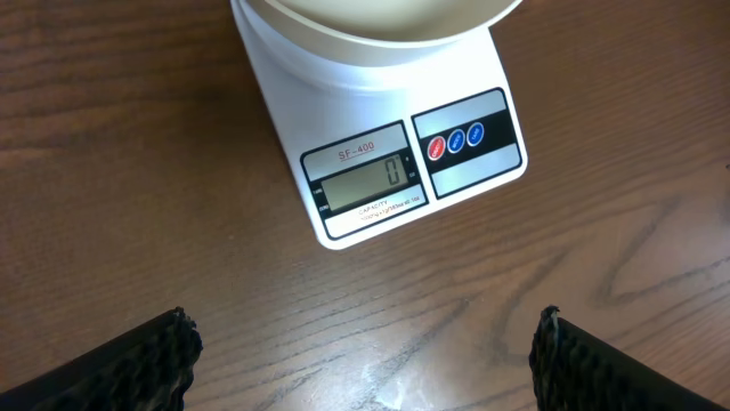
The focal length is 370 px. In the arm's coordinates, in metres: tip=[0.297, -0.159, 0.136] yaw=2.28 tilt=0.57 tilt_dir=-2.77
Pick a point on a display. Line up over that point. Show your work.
Display: at (379, 177)
Spot straight below the gripper: (319, 276)
Offset right in the image ≈ 0.034 m
Offset up in the image ≈ 0.061 m
Image right, in the arm's axes = (cos(yaw), sin(yaw)) = (cos(2.28), sin(2.28)) = (-0.651, 0.759)
Image up, in the arm's axes = (-sin(yaw), cos(yaw)) = (-0.759, -0.651)
Move = offset right · image right + offset up · image up = 0.034 · (-0.651, 0.759) + 0.061 · (-0.759, -0.651) = (-0.068, -0.014) m
Target = tip + move = (0.297, -0.159) + (-0.068, -0.014) = (0.229, -0.173) m
Length of the move = √((-0.068)² + (-0.014)²) = 0.069 m
Lined up to begin with (within 0.02 m)? 0.069 ≥ 0.02, so no
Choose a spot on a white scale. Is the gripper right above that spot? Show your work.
White scale: at (402, 135)
Spot straight below the gripper: (319, 276)
Offset right in the image ≈ 0.047 m
Offset up in the image ≈ 0.087 m
Image right, in the arm's axes = (cos(yaw), sin(yaw)) = (cos(2.28), sin(2.28)) = (-0.651, 0.759)
Image up, in the arm's axes = (-sin(yaw), cos(yaw)) = (-0.759, -0.651)
Move = offset right · image right + offset up · image up = 0.047 · (-0.651, 0.759) + 0.087 · (-0.759, -0.651) = (-0.097, -0.021) m
Target = tip + move = (0.297, -0.159) + (-0.097, -0.021) = (0.200, -0.180) m
Length of the move = √((-0.097)² + (-0.021)²) = 0.099 m
Lined up (within 0.02 m)? 0.099 ≥ 0.02, so no
